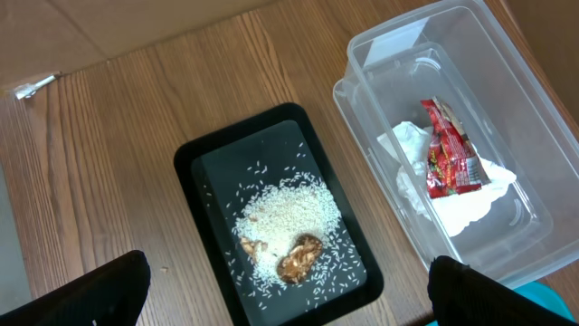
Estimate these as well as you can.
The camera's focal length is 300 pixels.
Q: With pixel columns counted from the left edge, is the centre column minus the red wrapper's column positive or negative?
A. negative
B. positive
A: A.
Q: If the left half of the photo were blacked out, could you still see the red wrapper?
A. yes
B. no
A: A.
